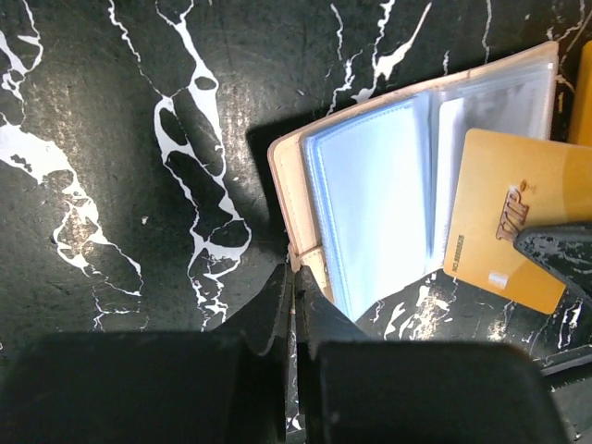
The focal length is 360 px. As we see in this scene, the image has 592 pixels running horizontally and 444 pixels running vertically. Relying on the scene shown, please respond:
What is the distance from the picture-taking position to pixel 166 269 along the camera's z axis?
15.2cm

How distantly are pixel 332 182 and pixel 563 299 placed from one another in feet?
0.792

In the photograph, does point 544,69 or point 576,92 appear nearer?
point 544,69

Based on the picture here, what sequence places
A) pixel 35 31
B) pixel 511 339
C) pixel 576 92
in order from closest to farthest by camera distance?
1. pixel 35 31
2. pixel 576 92
3. pixel 511 339

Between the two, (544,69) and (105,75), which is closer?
(105,75)

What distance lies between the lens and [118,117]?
125mm

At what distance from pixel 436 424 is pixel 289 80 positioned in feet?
0.438

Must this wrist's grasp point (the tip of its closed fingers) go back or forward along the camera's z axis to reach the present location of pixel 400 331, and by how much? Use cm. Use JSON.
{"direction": "forward", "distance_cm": 7.1}

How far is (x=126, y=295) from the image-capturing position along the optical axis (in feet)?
0.493

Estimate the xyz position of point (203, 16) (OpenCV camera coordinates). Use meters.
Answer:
(-0.032, -0.071, 0.122)

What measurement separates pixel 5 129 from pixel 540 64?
22.1 centimetres

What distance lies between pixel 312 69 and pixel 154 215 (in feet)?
0.276

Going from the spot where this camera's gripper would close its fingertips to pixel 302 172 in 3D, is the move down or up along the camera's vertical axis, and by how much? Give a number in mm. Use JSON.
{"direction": "up", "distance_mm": 40}

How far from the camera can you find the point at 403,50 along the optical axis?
0.496 ft

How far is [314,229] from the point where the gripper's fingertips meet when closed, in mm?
20

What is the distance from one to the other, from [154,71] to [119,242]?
0.066 meters

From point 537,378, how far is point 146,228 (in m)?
0.138

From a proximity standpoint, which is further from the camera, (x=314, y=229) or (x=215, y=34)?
(x=314, y=229)

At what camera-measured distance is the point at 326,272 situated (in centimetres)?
15.9

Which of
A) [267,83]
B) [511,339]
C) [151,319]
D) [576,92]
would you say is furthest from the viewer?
[511,339]

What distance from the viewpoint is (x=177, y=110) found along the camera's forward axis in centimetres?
13.0

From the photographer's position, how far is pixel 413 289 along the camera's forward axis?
0.688 feet

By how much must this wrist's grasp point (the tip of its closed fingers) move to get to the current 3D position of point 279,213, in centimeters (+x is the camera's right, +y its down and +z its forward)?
(-0.6, -2.5, 1.1)

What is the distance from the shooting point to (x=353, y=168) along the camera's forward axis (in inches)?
5.75

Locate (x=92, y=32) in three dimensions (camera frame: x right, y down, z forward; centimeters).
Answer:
(-6.5, -6.1, 11.3)

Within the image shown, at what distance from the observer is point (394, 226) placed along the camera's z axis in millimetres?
169

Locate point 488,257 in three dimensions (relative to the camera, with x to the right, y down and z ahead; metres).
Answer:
(0.095, 0.016, 0.177)
